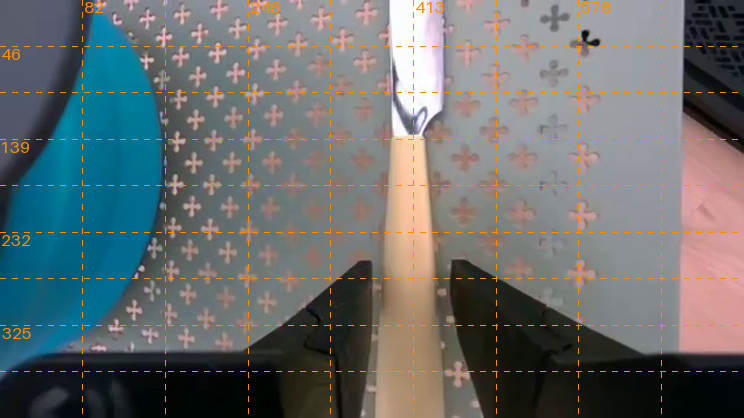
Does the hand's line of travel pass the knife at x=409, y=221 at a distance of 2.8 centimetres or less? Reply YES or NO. YES
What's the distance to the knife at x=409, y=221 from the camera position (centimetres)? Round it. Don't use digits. eleven centimetres
